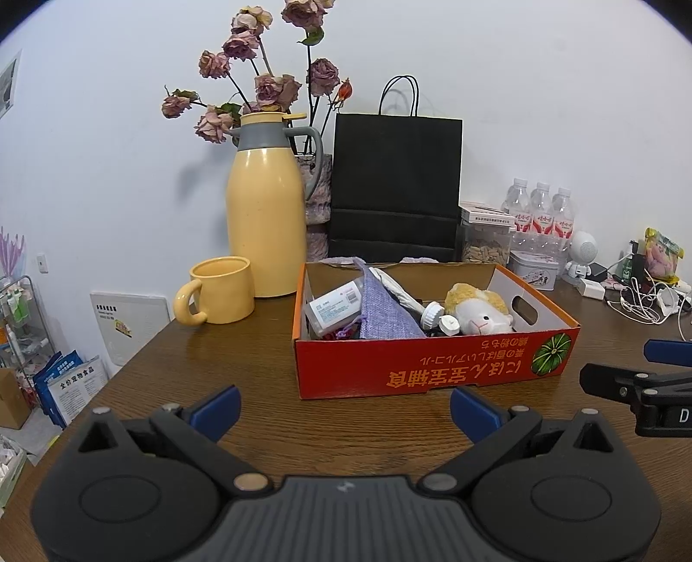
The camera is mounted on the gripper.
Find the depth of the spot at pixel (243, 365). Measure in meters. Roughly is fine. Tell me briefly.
Measured from the camera, the spot at pixel (243, 365) is 0.37 metres away.

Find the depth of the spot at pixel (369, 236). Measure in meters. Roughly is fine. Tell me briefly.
Measured from the camera, the spot at pixel (369, 236) is 0.64 metres away.

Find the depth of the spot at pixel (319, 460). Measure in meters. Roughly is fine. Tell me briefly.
Measured from the camera, the spot at pixel (319, 460) is 0.25 metres away.

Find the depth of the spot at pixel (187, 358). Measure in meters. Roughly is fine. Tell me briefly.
Measured from the camera, the spot at pixel (187, 358) is 0.37 metres away.

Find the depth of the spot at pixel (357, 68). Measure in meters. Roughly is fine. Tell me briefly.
Measured from the camera, the spot at pixel (357, 68) is 0.57 metres away.

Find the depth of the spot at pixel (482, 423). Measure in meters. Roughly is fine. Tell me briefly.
Measured from the camera, the spot at pixel (482, 423) is 0.11 metres away.

